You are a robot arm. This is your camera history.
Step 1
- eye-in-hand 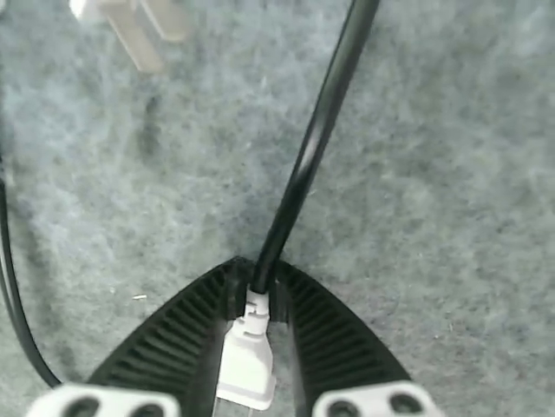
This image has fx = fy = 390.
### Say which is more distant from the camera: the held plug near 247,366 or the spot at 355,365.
the held plug near 247,366

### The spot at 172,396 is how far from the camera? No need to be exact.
roughly 8 centimetres

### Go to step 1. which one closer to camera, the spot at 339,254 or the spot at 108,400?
the spot at 108,400

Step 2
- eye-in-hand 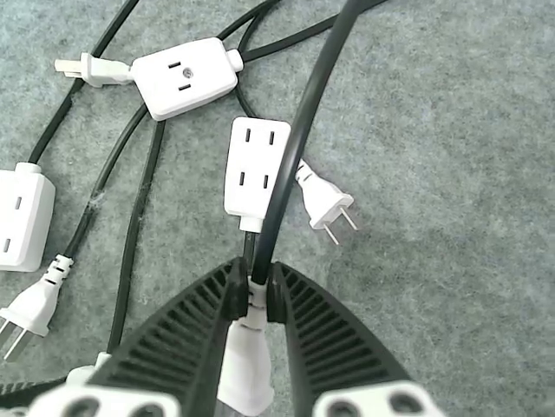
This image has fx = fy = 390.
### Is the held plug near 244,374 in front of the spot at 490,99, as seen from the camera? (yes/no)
yes

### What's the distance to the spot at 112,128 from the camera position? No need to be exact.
roughly 23 centimetres

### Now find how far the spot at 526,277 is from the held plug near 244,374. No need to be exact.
roughly 15 centimetres

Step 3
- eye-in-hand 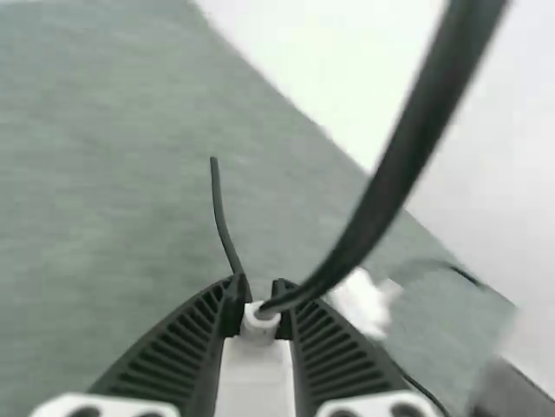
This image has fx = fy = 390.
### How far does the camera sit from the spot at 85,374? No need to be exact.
roughly 24 centimetres

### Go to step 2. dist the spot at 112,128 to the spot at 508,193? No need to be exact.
roughly 22 centimetres

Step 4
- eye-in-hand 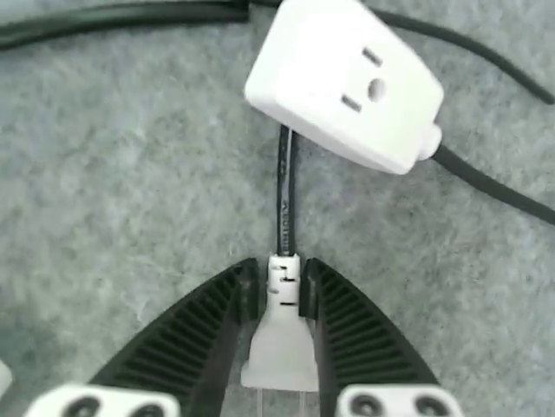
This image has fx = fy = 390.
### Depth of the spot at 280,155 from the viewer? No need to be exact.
roughly 12 centimetres

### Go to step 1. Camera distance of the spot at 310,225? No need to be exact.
roughly 11 centimetres

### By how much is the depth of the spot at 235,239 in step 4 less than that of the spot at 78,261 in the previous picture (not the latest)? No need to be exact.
16 centimetres

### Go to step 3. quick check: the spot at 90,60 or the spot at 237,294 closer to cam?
the spot at 237,294

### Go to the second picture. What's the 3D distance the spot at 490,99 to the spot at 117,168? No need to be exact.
roughly 22 centimetres

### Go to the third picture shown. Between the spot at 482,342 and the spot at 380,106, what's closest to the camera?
the spot at 482,342

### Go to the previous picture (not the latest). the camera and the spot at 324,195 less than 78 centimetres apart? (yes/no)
yes

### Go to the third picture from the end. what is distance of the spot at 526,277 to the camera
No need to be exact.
roughly 20 centimetres

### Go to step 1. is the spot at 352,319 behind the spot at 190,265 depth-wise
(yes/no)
no

